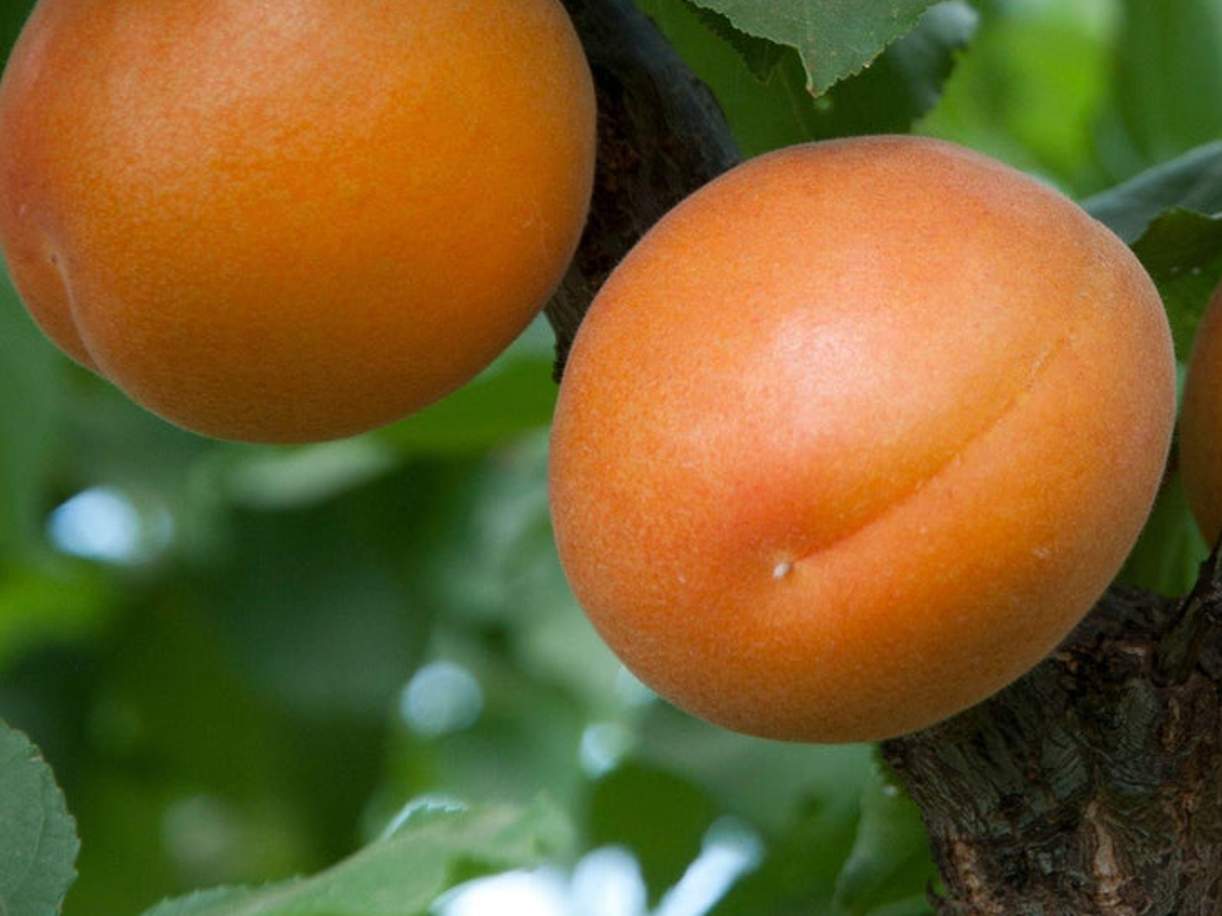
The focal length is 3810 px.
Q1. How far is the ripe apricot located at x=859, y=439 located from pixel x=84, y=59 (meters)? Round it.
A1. 0.07

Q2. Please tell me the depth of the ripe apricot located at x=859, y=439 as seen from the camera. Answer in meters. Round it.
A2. 0.29

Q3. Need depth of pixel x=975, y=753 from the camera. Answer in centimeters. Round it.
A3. 33

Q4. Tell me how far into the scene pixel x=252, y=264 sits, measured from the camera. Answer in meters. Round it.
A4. 0.31

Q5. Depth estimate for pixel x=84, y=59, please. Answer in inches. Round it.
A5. 12

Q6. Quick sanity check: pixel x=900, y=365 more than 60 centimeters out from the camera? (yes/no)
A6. No.

